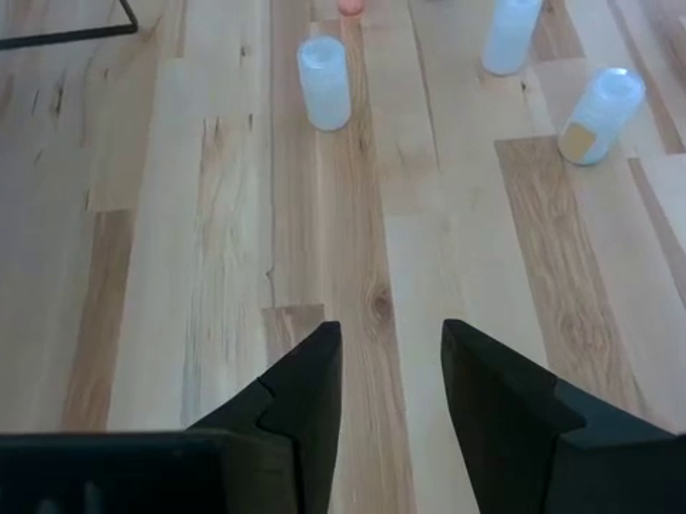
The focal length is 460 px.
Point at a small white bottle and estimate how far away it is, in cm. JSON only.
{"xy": [323, 54], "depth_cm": 30.4}
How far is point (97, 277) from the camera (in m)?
0.312
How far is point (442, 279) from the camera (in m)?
0.299
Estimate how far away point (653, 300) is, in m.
0.287
